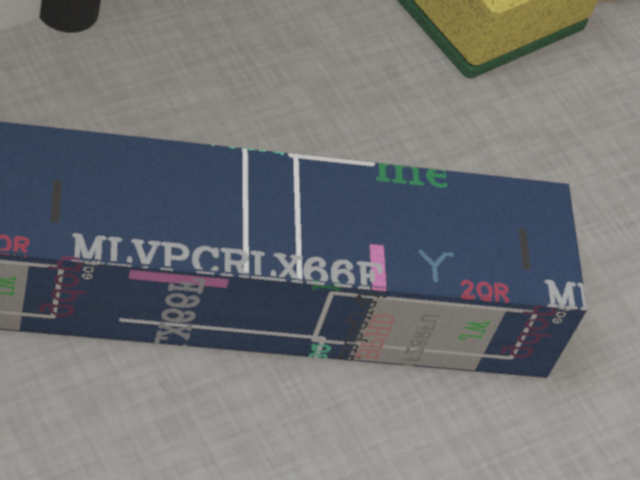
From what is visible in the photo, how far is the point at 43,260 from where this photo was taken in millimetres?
488

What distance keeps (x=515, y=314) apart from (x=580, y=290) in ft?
0.066

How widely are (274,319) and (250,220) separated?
0.097 feet

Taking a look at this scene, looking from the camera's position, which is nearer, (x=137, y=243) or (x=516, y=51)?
(x=137, y=243)

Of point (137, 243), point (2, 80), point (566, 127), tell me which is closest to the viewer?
point (137, 243)

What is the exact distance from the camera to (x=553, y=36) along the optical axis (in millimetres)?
627

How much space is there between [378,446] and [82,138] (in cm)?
12.3

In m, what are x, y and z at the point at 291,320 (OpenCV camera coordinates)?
(-0.008, 0.023, 0.515)

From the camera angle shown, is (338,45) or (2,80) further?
(338,45)

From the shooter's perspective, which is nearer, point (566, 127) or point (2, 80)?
point (2, 80)

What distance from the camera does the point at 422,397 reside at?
0.532 metres

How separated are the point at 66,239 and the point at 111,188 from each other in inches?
0.88

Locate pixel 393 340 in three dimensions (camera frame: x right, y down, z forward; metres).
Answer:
(0.021, 0.029, 0.525)

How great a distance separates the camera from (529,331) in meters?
0.524

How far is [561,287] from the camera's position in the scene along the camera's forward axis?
1.698 feet

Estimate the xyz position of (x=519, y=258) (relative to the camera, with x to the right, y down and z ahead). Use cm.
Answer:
(5.8, 0.5, 52.1)

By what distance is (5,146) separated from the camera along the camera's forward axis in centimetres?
50.5

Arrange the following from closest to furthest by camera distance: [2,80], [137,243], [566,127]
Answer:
[137,243]
[2,80]
[566,127]

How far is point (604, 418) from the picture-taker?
54.2cm

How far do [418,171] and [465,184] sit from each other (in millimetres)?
15

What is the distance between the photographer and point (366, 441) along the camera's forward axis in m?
0.519

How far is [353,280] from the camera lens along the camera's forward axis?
503 mm

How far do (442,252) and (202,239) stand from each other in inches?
2.74
